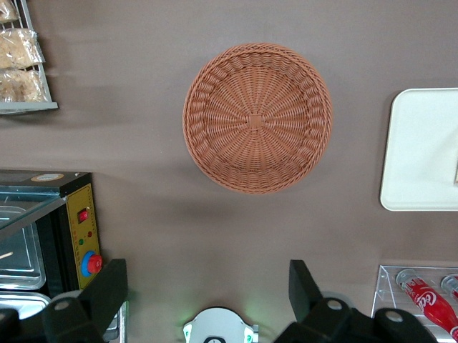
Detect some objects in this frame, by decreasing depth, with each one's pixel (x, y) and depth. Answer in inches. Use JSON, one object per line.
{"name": "white rectangular tray", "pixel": [387, 294], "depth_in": 27.0}
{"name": "metal tray", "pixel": [27, 304], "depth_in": 24.1}
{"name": "metal tray", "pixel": [21, 268], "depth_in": 23.6}
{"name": "white rectangular tray", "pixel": [421, 156], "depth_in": 23.4}
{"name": "round wicker basket", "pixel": [257, 117], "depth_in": 23.0}
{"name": "plastic-wrapped bread", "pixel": [16, 85], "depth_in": 22.1}
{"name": "gray wire rack", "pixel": [24, 21], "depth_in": 22.1}
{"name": "red soda bottle", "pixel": [434, 306], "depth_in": 21.9}
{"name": "plastic-wrapped bread", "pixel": [19, 48], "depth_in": 21.7}

